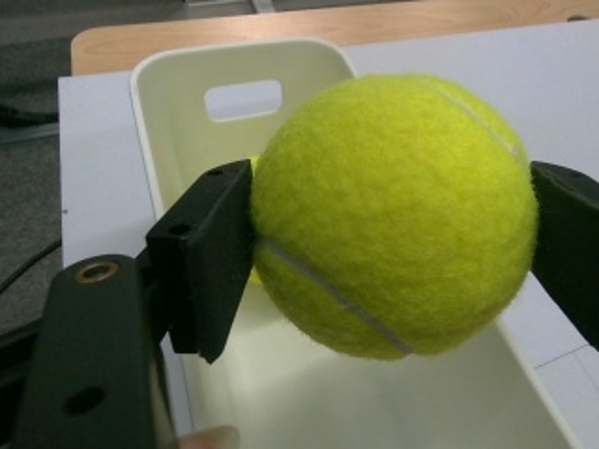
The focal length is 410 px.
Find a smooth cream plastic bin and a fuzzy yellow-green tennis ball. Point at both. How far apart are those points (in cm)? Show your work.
Smooth cream plastic bin: pixel (304, 397), depth ~ 19.4 cm
Fuzzy yellow-green tennis ball: pixel (394, 206), depth ~ 7.8 cm
Difference across the image ~ 9.3 cm
Depth difference = 19.4 - 7.8 = 11.6 cm
Distance = sqrt(difference across the image**2 + depth difference**2) = sqrt(9.3**2 + 11.6**2) = 14.9 cm
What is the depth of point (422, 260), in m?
0.078
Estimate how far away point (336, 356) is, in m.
0.206
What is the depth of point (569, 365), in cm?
21.9
